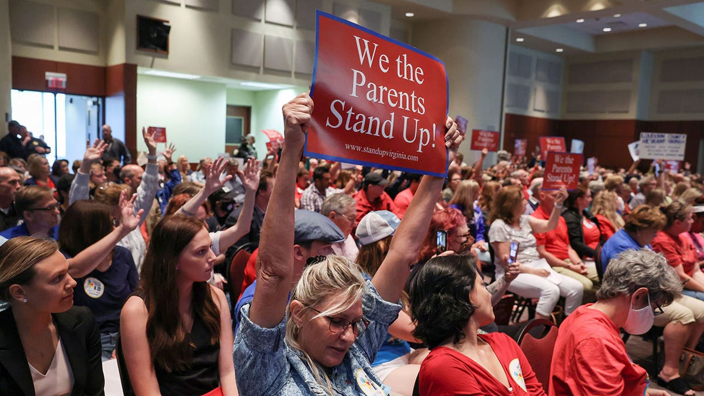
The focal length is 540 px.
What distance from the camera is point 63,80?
12.1 m

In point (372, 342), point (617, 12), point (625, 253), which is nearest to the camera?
point (372, 342)

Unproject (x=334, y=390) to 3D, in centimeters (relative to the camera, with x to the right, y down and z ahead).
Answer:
(-5, 51, 143)

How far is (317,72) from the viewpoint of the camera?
1.60 m

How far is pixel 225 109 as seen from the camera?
15.8 meters

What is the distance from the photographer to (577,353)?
2.34 metres

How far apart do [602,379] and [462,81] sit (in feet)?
52.8

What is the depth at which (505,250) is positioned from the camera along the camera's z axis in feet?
15.6

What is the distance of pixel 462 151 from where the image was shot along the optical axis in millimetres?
18294

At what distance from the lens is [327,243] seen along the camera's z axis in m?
2.40

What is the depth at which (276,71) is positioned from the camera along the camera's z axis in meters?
14.6

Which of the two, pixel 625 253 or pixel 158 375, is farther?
pixel 625 253

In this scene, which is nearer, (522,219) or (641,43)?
(522,219)

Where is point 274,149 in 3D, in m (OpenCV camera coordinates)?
(-1.45, -0.90, 10.06)

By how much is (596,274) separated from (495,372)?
12.7ft

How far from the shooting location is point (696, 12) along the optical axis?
16.1 metres

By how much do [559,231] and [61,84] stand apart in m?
11.3

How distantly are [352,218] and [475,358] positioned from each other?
67.3 inches

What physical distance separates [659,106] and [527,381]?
22.4m

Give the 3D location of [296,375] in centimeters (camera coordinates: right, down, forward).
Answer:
(-14, 46, 138)

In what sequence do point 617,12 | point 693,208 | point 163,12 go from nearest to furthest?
point 693,208 → point 163,12 → point 617,12

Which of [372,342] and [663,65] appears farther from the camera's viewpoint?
[663,65]

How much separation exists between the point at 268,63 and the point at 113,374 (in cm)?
1262
